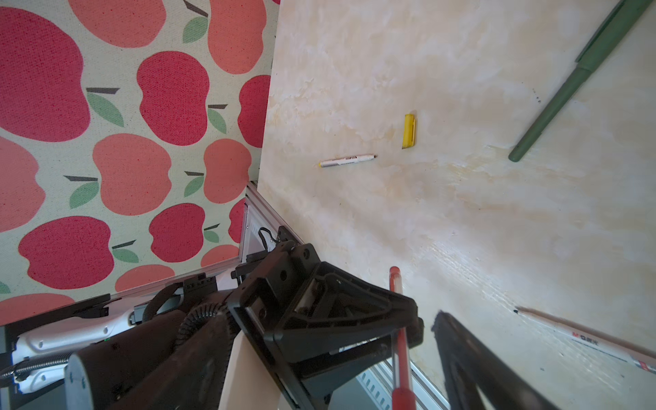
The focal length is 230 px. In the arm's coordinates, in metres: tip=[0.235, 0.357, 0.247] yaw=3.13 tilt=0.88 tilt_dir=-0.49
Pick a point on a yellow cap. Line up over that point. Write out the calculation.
Yellow cap: at (408, 133)
Where the gripper would land: (486, 233)
Error right in the image ~ -0.090 m
Error up in the image ~ 0.110 m
Image right, in the arm's axes = (cos(yaw), sin(yaw)) = (cos(3.13), sin(3.13)) = (-1.000, 0.012)
Image up, in the arm's axes = (-sin(yaw), cos(yaw)) = (-0.012, -1.000)
Move = error right * image right + error up * image up = -0.090 * (-1.000, 0.012) + 0.110 * (-0.012, -1.000) = (0.089, -0.111) m
Target = tip + move = (0.235, 0.357) + (0.089, -0.111) = (0.324, 0.246) m
Distance to move = sqrt(0.089**2 + (-0.111)**2) = 0.142 m
Lined up before the move (within 0.02 m)? 0.142 >= 0.02, so no
